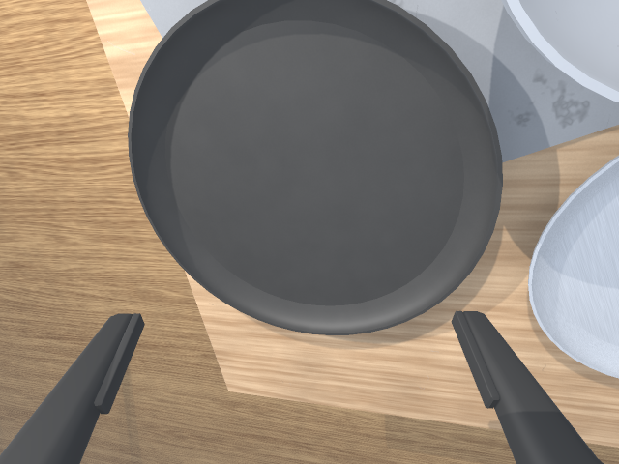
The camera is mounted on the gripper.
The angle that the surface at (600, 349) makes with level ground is 25°.
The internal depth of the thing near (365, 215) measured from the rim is 1.4 cm.
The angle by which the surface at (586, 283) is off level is 0°.
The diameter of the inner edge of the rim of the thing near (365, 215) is 22.3 cm.
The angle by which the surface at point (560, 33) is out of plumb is 27°.
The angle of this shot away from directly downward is 35°.
